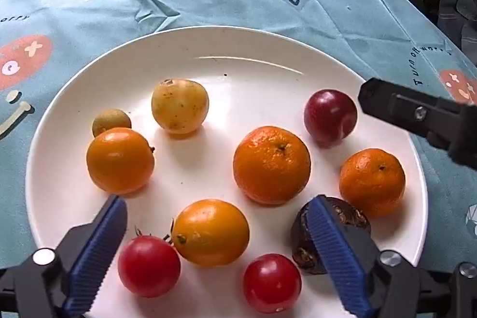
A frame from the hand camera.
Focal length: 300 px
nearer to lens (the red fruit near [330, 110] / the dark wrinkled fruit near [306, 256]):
the dark wrinkled fruit
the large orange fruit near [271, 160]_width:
4.3 cm
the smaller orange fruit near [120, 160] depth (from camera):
15.3 cm
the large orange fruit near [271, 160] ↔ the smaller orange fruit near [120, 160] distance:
8.0 cm
